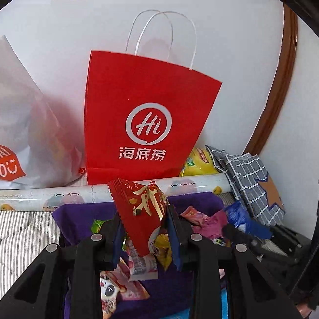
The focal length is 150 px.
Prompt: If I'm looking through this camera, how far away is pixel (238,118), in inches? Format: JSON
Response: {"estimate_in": 20.2}

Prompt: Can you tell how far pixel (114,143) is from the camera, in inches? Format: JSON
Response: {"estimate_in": 10.4}

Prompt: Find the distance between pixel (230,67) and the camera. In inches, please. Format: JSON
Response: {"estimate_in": 14.4}

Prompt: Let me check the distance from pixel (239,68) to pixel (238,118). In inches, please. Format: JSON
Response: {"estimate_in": 7.7}

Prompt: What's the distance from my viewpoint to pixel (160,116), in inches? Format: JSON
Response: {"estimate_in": 10.1}

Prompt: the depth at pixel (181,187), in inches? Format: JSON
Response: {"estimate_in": 12.7}

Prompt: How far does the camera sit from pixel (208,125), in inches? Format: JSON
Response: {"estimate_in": 18.9}

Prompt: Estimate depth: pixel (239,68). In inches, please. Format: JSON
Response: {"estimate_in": 14.9}

